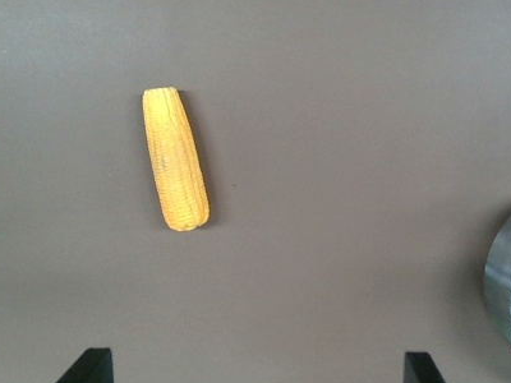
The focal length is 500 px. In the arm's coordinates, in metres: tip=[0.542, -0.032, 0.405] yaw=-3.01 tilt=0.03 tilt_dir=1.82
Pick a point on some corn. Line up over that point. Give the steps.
Corn: at (171, 148)
Where the gripper would land: (281, 185)
Offset right in the image: about -0.112 m
Offset up in the image: about 0.046 m
Image right, in the arm's axes = (cos(yaw), sin(yaw)) = (cos(-3.01), sin(-3.01)) = (-0.991, -0.131)
Image up, in the arm's axes = (-sin(yaw), cos(yaw)) = (0.131, -0.991)
Move = offset right * image right + offset up * image up = -0.112 * (-0.991, -0.131) + 0.046 * (0.131, -0.991) = (0.117, -0.031) m
New position = tip + move = (0.542, -0.032) + (0.117, -0.031) = (0.659, -0.063) m
Length of the move = sqrt(0.117^2 + (-0.031)^2) = 0.121 m
Lined up to begin with (within 0.02 m)? 0.121 >= 0.02, so no
